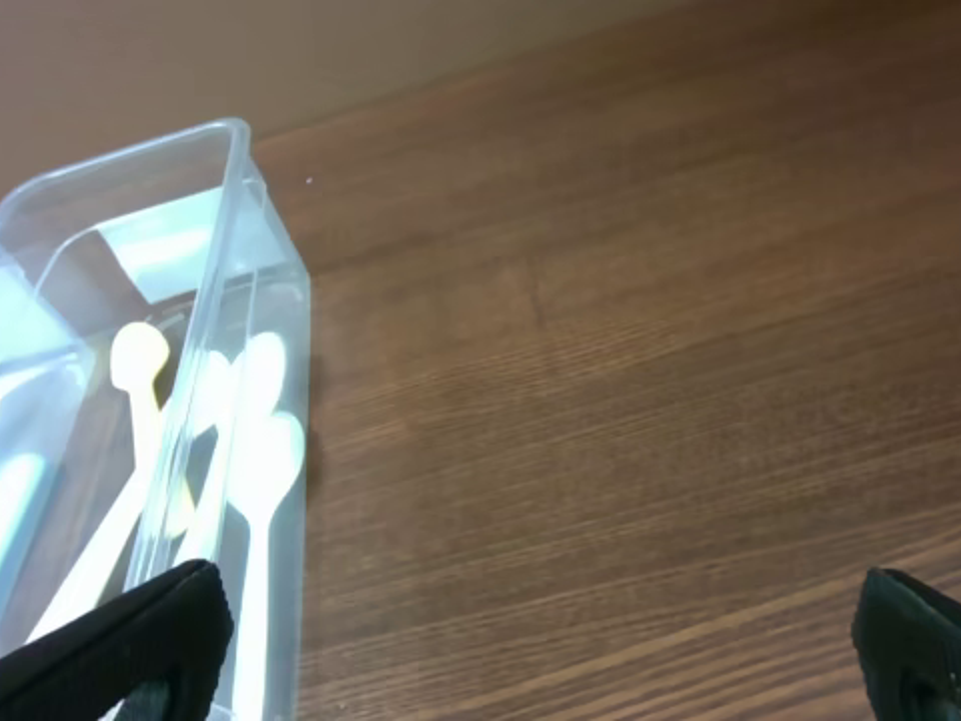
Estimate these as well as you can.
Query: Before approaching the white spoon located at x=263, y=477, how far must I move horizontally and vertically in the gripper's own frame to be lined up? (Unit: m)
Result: left by 0.122 m / down by 0.094 m
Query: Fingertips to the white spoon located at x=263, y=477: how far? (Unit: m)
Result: about 0.224 m
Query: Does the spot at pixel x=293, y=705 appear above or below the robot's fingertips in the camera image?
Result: below
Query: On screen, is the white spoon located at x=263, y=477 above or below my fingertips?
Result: above
